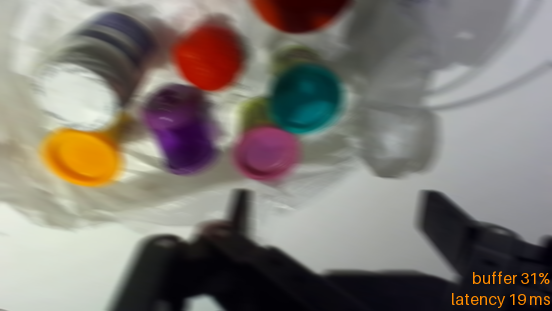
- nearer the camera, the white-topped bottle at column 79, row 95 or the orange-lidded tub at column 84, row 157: the white-topped bottle
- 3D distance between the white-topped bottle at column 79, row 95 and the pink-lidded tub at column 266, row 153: 120mm
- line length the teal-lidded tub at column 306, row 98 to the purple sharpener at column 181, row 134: 98mm
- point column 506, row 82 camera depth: 289mm
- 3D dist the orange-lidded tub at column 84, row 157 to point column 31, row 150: 44mm
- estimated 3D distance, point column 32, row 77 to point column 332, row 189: 286mm
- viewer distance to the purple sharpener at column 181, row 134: 238mm
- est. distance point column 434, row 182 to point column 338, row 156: 191mm
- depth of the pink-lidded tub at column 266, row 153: 232mm
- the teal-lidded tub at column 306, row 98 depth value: 211mm
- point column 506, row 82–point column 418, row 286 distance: 281mm
